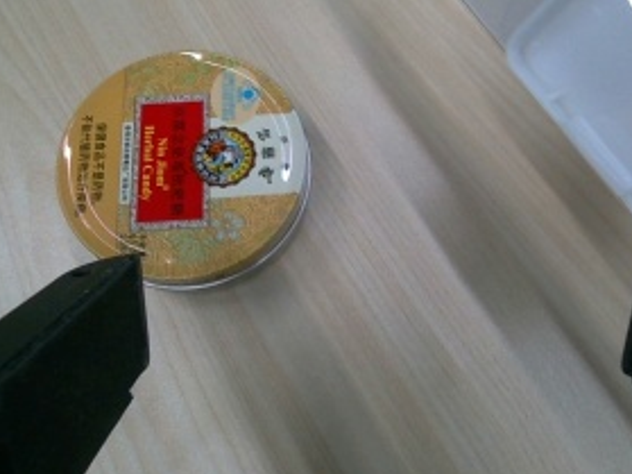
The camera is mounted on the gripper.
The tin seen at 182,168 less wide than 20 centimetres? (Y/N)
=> Y
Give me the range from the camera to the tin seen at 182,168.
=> around 13.7 centimetres
